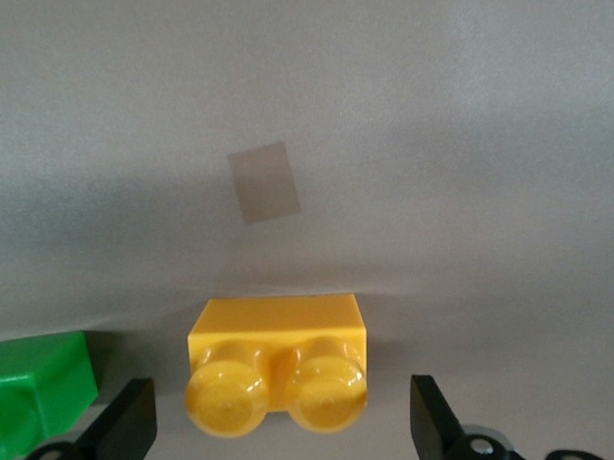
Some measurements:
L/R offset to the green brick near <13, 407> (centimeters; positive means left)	+9
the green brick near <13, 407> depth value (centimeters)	14
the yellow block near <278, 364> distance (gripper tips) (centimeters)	2
